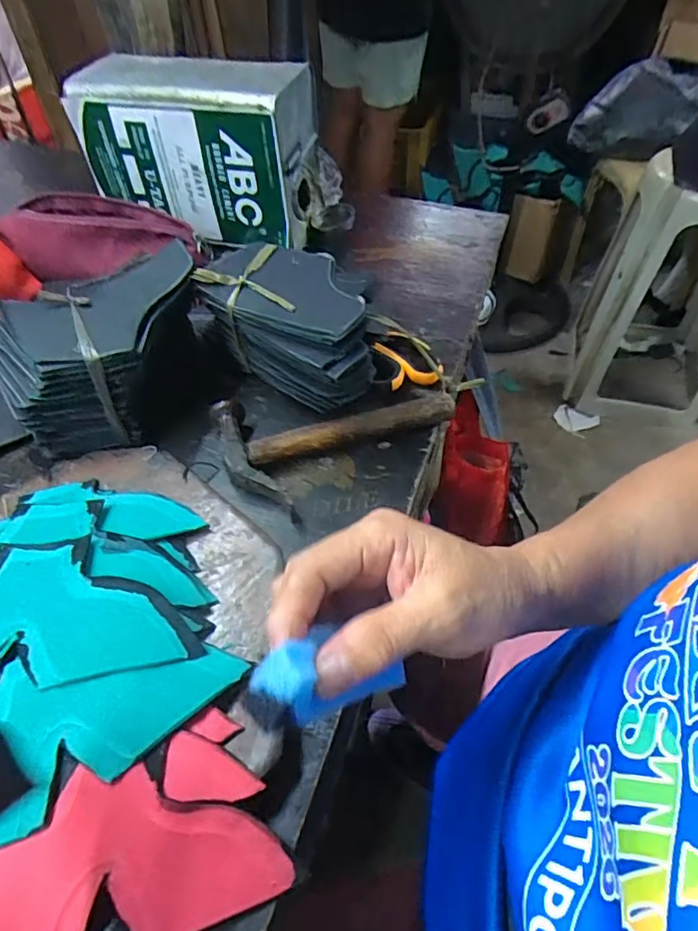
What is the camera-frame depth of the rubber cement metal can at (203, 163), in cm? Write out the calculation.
Edge pixels: (63, 107), (315, 107)
Actual size across the view ≈ 27.6 cm
Apparent size = 315 - 63 = 252 px
Focal length ≈ 570 px
Depth = focal length · actual size / apparent size = 570 · 27.6 / 252 = 62.4 cm
